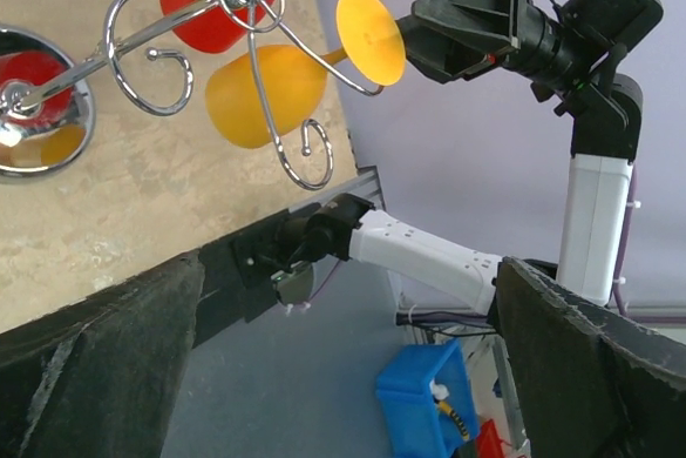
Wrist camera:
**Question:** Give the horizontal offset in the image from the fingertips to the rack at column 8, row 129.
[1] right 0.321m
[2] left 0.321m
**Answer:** 2

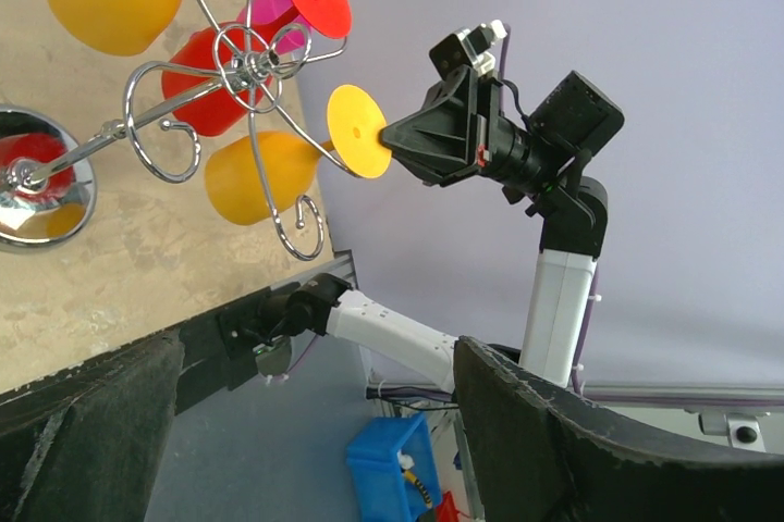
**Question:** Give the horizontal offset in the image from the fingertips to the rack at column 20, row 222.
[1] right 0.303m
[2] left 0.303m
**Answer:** 2

